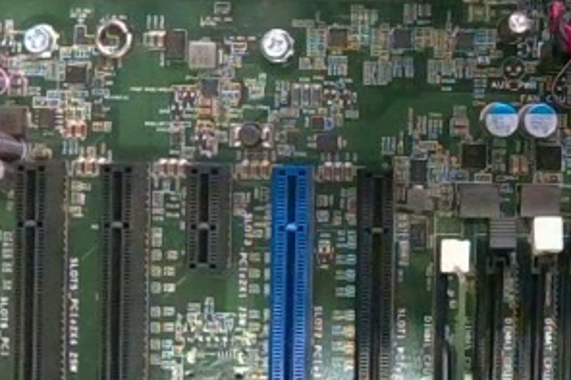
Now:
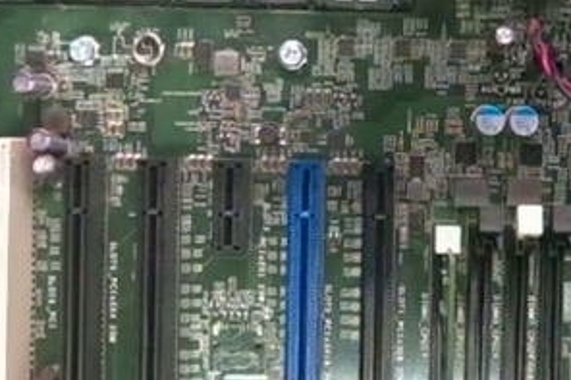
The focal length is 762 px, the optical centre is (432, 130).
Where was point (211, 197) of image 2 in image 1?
[184, 207]
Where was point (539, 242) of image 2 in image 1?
[558, 258]
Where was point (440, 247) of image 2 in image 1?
[446, 265]
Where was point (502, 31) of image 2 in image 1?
[516, 19]
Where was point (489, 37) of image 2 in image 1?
[500, 26]
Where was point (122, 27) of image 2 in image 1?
[84, 15]
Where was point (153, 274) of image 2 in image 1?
[118, 295]
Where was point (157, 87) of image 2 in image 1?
[124, 82]
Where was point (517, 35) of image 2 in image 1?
[533, 23]
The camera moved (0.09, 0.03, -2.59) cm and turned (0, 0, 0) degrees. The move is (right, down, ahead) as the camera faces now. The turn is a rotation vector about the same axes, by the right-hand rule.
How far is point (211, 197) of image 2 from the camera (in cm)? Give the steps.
Match in image 1: (184, 207)
Lens distortion: small
Corrected for the turn = (184, 207) rotated by (0, 0, 0) degrees = (184, 207)
Parallax in x = 184 - 211 = -27 px
Pixels from centre = 184 - 432 = -248 px
Depth = (focal length · move right - pixels from centre · move ahead) / parallax = (762 · 0.09 - (-248) · (-2.59)) / (-27) = (68.58 - 642.32) / (-27) = -573.74 / (-27) = 21.2 cm
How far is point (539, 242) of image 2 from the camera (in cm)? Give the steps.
Match in image 1: (558, 258)
Lens distortion: small
Corrected for the turn = (558, 258) rotated by (0, 0, 0) degrees = (558, 258)
Parallax in x = 558 - 539 = 19 px
Pixels from centre = 558 - 432 = 126 px
Depth = (focal length · move right - pixels from centre · move ahead) / parallax = (762 · 0.09 - 126 · (-2.59)) / 19 = (68.58 - (-326.34)) / 19 = 394.92 / 19 = 20.8 cm
